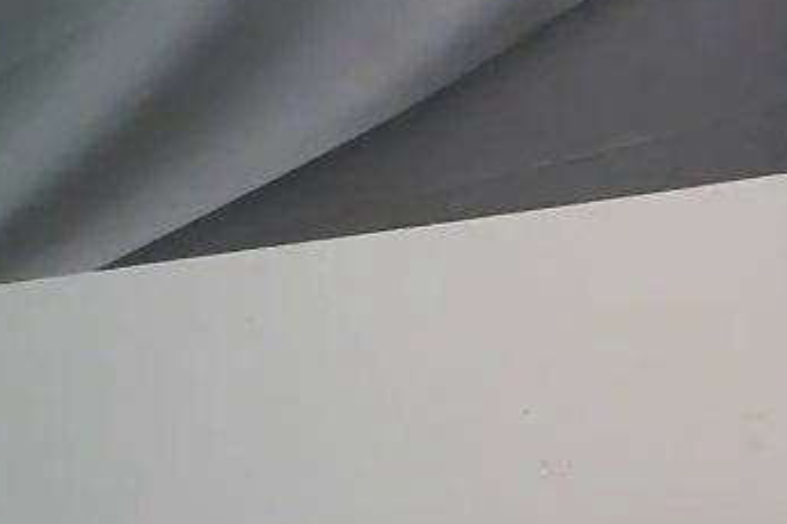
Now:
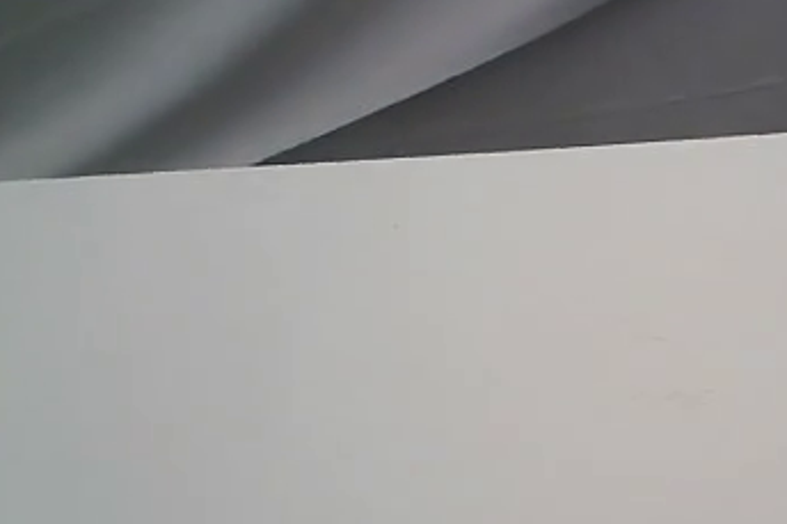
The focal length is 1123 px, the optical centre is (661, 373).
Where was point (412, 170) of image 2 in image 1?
[266, 261]
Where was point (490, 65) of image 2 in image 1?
[348, 147]
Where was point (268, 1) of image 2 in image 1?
[110, 99]
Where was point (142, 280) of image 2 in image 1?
out of view
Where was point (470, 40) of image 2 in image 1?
[324, 124]
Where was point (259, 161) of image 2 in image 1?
[113, 261]
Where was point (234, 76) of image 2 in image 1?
[80, 177]
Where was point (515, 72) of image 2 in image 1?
[374, 152]
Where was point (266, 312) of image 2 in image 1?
[115, 420]
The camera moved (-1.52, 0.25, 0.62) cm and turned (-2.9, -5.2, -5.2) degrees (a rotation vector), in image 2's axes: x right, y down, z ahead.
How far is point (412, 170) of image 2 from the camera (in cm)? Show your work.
Same point in image 1: (266, 261)
Lens distortion: small
With the camera's turn undone = (266, 261) rotated by (2.9, 5.2, 5.2) degrees = (389, 177)
Disparity in x = 389 − 412 = -23 px
Pixels from centre = 389 − 661 = -272 px
Depth = (focal length × move right − pixels from centre × move ahead) / disparity = (1123 × (-1.52) − (-272) × 0.62) / (-23) = (-1706.96 − (-168.64)) / (-23) = -1538.32 / (-23) = 66.9 cm
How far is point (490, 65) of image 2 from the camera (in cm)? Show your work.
Same point in image 1: (348, 147)
Lens distortion: small
With the camera's turn undone = (348, 147) rotated by (2.9, 5.2, 5.2) degrees = (476, 70)
Disparity in x = 476 − 490 = -14 px
Pixels from centre = 476 − 661 = -185 px
Depth = (focal length × move right − pixels from centre × move ahead) / disparity = (1123 × (-1.52) − (-185) × 0.62) / (-14) = (-1706.96 − (-114.7)) / (-14) = -1592.26 / (-14) = 113.7 cm
